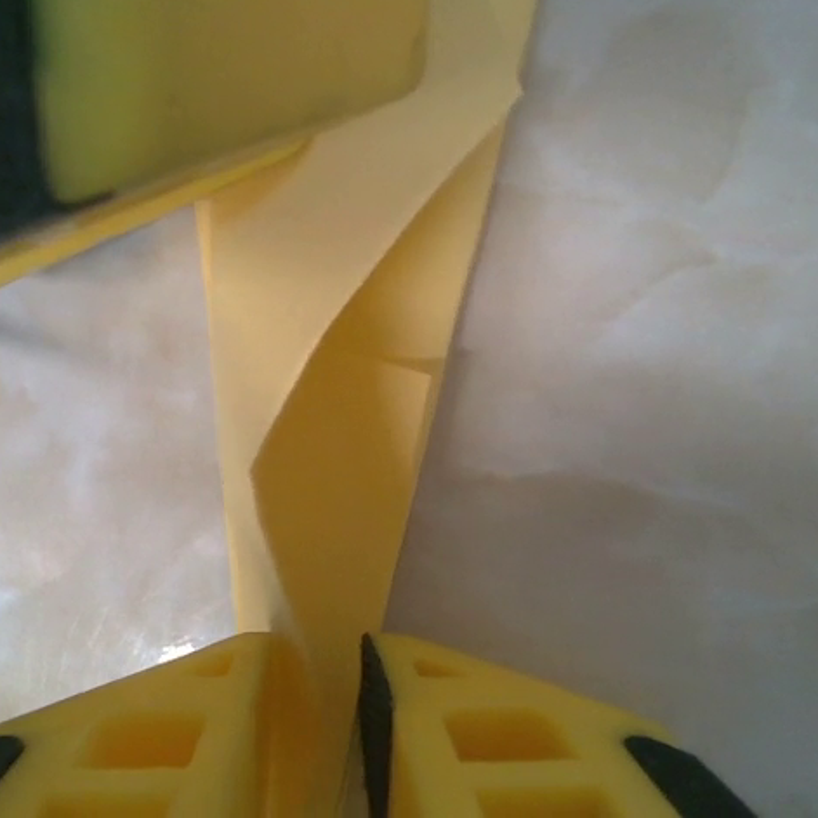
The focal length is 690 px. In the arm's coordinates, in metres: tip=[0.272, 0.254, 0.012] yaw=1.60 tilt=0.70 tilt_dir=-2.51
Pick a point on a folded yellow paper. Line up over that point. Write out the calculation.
Folded yellow paper: pixel (339, 454)
Spot straight below the gripper: (326, 666)
Gap right in the picture ~ 0.002 m
Gap up in the picture ~ 0.029 m
Picture right, in the arm's axes = (cos(yaw), sin(yaw)) = (cos(1.60), sin(1.60)) = (-0.029, 1.000)
Picture up, in the arm's axes = (-sin(yaw), cos(yaw)) = (-1.000, -0.029)
Move = gap right * picture right + gap up * picture up = 0.002 * (-0.029, 1.000) + 0.029 * (-1.000, -0.029) = (-0.029, 0.001) m
New position = tip + move = (0.272, 0.254) + (-0.029, 0.001) = (0.243, 0.255) m
Distance to move = sqrt((-0.029)**2 + 0.001**2) = 0.029 m
Lined up before the move (within 0.02 m)? 0.029 >= 0.02, so no
